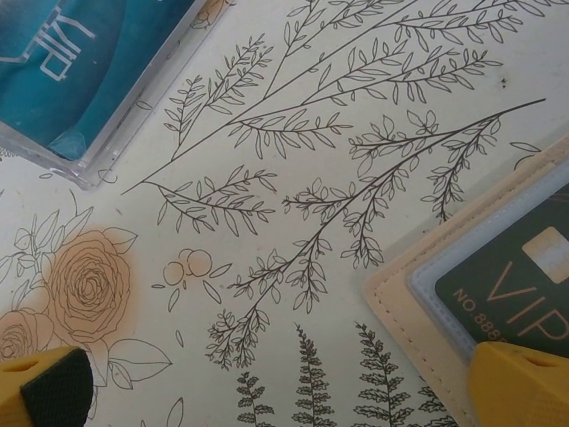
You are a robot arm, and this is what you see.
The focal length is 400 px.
Question: The spot at (47,123) or the spot at (481,199), farther from camera? Tell me briefly.
Answer: Farther: the spot at (47,123)

Question: Between the spot at (132,109) and the spot at (215,305), how far is it? Tell me briefly.
Answer: Best guess: 8.1 cm.

Question: What is the distance between the camera and the spot at (420,131)? Tell me briefly.
Answer: About 11.8 cm.

Question: Tell me which of the spot at (496,134) and the spot at (132,109) sits nearer to the lens. Tell me briefly.
Answer: Should be the spot at (496,134).

Question: Next, the distance between the spot at (496,134) and the spot at (481,199). Tell me briefly.
Answer: About 1.9 cm.

Question: What is the depth value of the spot at (289,57)? Tell me briefly.
Answer: Roughly 13.6 cm.

Question: The spot at (215,305) is less than 5 cm from camera, true? True or false?
Answer: False.

